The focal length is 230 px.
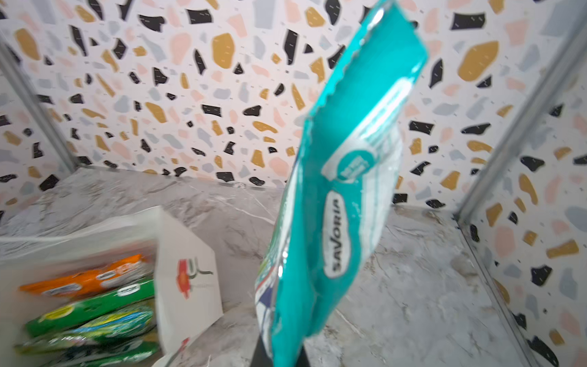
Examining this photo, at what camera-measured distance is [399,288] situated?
0.450 metres

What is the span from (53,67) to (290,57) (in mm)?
614

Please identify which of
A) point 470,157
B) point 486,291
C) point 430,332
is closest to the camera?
point 430,332

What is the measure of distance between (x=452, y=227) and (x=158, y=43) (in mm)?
798

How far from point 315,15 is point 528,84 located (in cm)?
41.7

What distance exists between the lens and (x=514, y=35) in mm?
421

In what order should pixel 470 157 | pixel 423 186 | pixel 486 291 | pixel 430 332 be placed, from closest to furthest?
pixel 430 332
pixel 486 291
pixel 470 157
pixel 423 186

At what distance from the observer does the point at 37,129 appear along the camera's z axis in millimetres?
628

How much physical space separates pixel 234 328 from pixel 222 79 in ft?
1.599

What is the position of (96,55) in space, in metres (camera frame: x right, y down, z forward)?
(-0.473, -0.287, 0.525)

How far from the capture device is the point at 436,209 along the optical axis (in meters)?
0.639

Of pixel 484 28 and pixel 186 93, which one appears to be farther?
pixel 186 93

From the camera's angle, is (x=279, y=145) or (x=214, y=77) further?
(x=279, y=145)

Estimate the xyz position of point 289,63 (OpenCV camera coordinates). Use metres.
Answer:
(-0.010, -0.238, 0.493)

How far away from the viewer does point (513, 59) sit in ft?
1.447

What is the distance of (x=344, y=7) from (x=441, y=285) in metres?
0.526

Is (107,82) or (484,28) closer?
(484,28)

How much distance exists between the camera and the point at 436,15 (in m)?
0.419

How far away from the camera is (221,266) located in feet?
1.528

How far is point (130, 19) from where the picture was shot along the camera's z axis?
47.5 cm

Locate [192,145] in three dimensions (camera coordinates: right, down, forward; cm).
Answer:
(-29.2, -10.1, 64.4)

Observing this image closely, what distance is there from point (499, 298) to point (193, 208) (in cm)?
71.0

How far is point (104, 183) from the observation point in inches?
25.65
